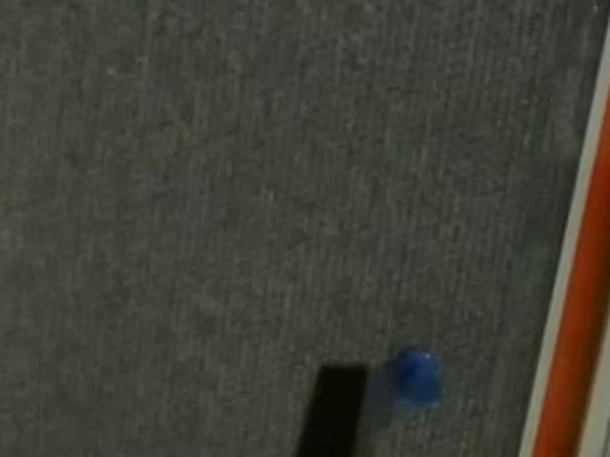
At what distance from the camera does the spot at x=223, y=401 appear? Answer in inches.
Approximately 9.9 in
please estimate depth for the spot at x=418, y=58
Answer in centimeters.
Approximately 22.6 cm
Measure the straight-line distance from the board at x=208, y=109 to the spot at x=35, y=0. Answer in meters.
Approximately 0.042 m
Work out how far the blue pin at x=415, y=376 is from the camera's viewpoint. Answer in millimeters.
Approximately 231 mm
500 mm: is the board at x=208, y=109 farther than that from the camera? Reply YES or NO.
NO
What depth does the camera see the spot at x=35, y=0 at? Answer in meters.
Approximately 0.245 m
